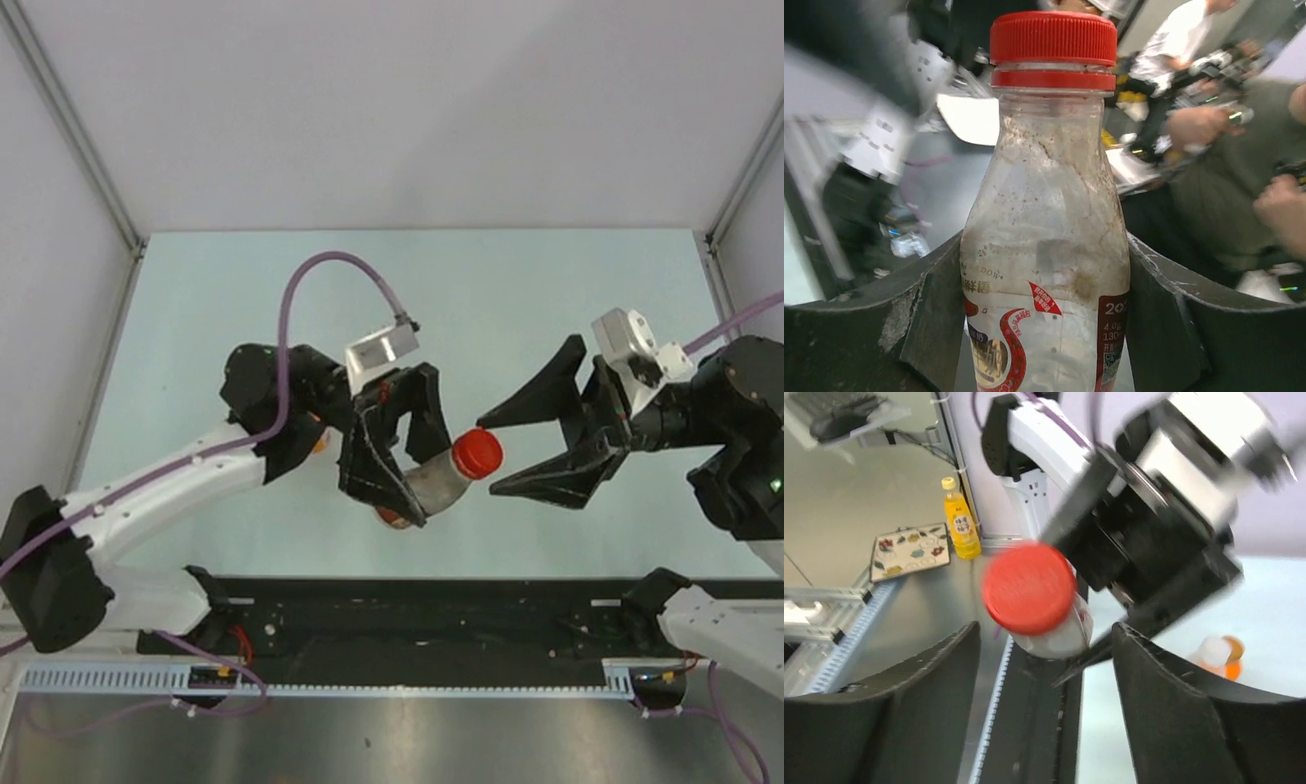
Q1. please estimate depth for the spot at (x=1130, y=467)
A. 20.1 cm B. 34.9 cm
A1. A

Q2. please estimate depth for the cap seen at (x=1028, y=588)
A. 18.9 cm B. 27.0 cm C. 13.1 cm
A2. C

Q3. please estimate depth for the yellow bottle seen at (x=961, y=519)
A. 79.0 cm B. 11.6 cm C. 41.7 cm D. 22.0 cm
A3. A

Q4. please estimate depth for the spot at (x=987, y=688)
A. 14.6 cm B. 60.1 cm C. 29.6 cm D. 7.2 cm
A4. B

